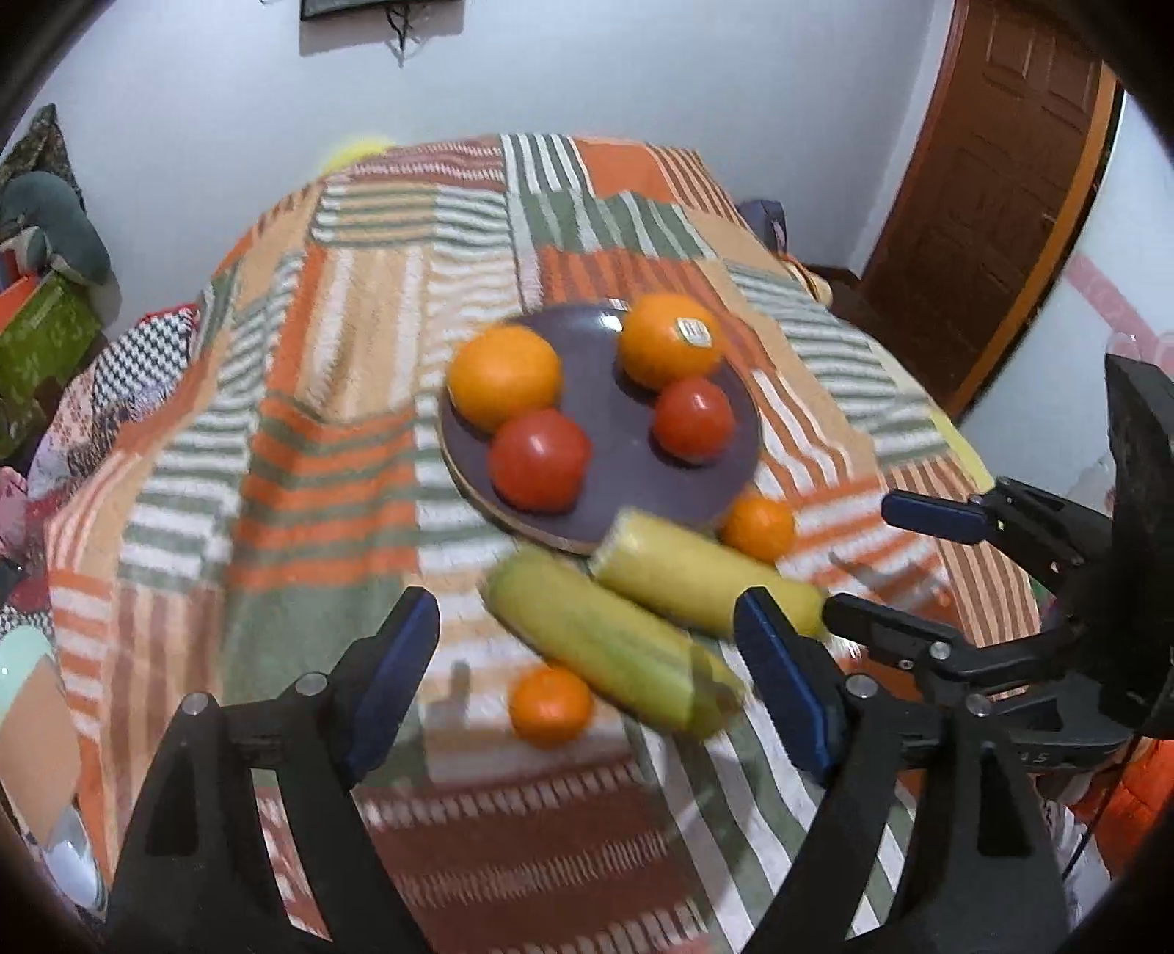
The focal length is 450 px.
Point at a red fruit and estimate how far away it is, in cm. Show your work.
Location: (540, 452)
Edges: (523, 509), (552, 409)
Apparent size = sqrt((552 - 523)^2 + (509 - 409)^2) = 104 px
Real size ≈ 5.0 cm
Depth = focal length * real size / apparent size = 450 * 5.0 / 104 = 21.6 cm
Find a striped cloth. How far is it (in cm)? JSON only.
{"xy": [250, 528], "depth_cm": 18.8}
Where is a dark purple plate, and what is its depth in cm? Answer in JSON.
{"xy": [629, 472], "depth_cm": 25.5}
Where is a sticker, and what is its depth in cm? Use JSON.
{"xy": [690, 329], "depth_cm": 24.9}
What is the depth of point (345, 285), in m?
0.304
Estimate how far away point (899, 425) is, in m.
0.299
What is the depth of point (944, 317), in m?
1.425
